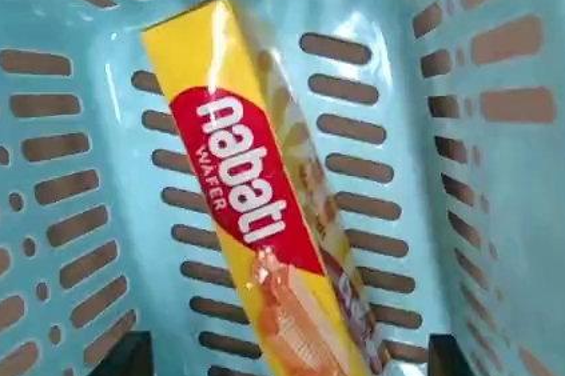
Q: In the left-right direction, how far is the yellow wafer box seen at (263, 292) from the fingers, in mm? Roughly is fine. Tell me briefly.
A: 14 mm to the left, more or less.
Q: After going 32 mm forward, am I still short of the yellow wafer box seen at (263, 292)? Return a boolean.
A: True
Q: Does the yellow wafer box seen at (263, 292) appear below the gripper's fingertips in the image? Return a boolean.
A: False.
